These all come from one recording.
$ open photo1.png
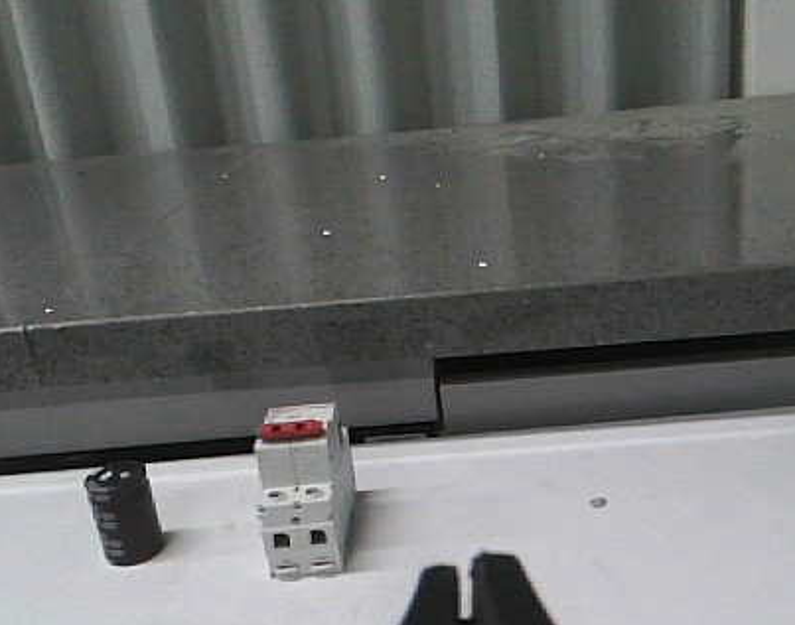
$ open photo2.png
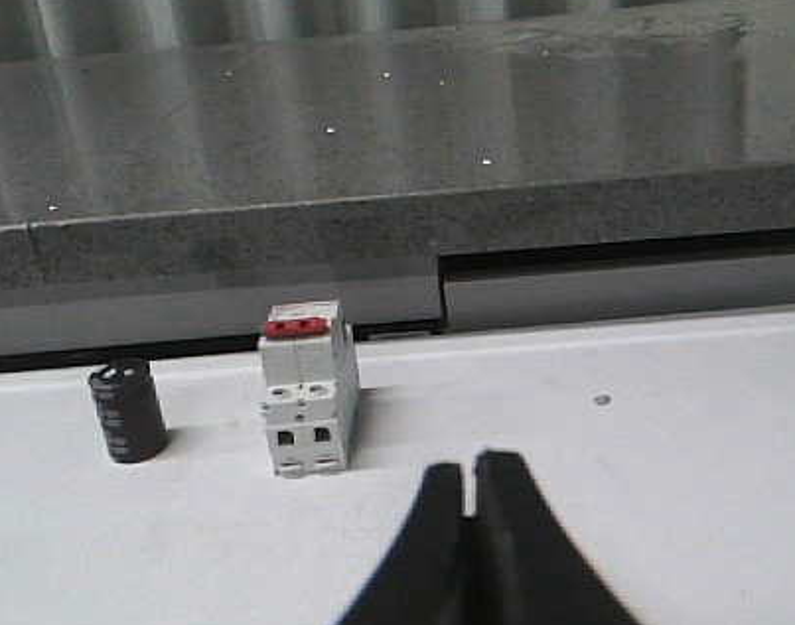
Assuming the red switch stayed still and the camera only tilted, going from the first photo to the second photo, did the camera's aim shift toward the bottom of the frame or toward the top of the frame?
toward the bottom of the frame

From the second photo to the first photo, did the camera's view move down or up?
up

